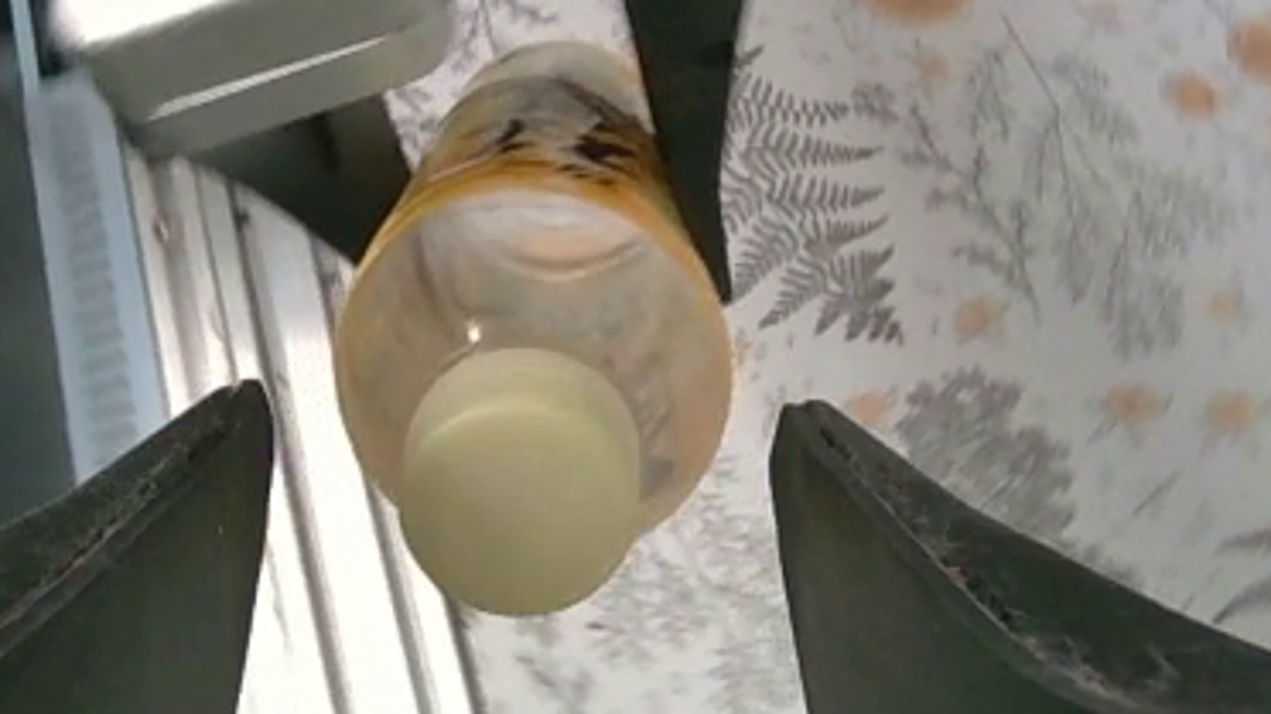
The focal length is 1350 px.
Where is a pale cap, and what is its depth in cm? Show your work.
Location: (524, 462)
Opposite edges: (444, 589), (599, 372)
Size in pixels = √((599 - 444)² + (589 - 372)²) = 267 px
True size ≈ 3.3 cm
Depth = focal length × true size / size in pixels = 1350 × 3.3 / 267 = 16.7 cm
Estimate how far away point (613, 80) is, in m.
0.30
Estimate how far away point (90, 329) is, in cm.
55.4
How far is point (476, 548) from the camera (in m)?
0.16
